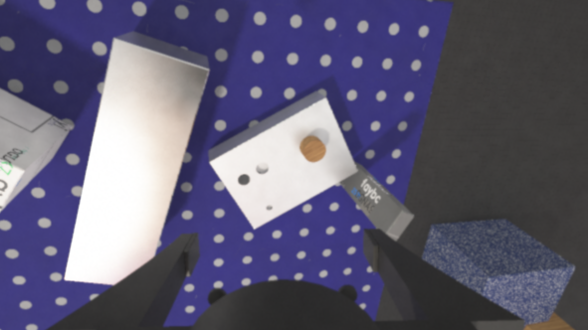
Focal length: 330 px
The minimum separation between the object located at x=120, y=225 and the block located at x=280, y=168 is 2.7 cm.
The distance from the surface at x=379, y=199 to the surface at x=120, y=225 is 23.0 cm.
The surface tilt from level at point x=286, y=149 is 0°.
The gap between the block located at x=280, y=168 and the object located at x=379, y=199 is 0.4 cm.
